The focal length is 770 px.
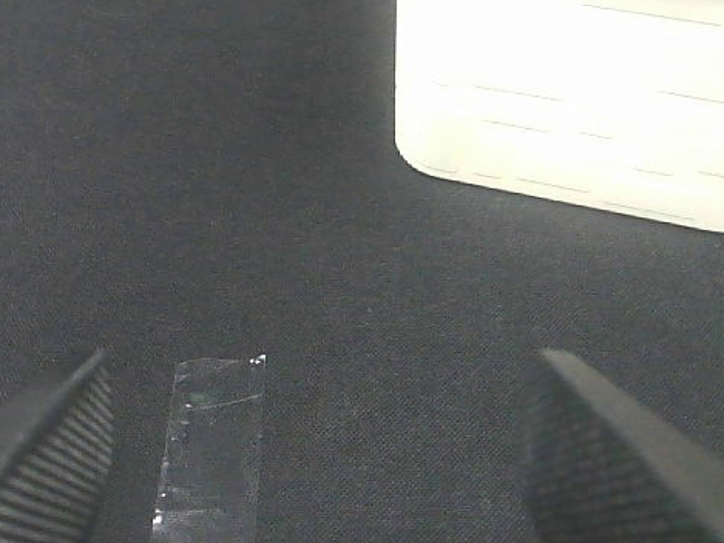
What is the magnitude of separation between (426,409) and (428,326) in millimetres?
44

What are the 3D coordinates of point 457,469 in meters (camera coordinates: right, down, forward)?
(0.041, 0.086, 0.351)

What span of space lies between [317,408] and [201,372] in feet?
0.19

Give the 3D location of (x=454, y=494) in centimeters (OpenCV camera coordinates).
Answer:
(3.9, 9.5, 34.6)

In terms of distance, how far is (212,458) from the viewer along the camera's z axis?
1.138 feet

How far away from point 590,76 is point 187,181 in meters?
0.22

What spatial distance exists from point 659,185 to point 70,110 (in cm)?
33.7

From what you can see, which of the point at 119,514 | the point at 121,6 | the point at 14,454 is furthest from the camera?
the point at 121,6

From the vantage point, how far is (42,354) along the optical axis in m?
0.37

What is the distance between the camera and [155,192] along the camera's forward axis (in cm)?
42.5

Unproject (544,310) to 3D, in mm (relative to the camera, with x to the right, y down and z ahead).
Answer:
(91, 19, 399)

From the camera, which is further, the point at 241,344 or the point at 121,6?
the point at 121,6

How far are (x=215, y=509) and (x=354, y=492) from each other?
0.06 meters

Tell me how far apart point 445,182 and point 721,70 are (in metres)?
0.15

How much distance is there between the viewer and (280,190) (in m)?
0.43

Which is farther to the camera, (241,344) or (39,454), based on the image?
(241,344)

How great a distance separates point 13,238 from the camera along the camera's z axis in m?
0.40

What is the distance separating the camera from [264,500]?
13.32 inches

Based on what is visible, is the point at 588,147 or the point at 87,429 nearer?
the point at 87,429

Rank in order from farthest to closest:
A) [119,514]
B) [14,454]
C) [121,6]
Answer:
[121,6], [119,514], [14,454]

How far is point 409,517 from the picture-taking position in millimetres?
339

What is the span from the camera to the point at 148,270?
1.304 ft

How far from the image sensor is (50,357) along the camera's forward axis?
36.9 centimetres
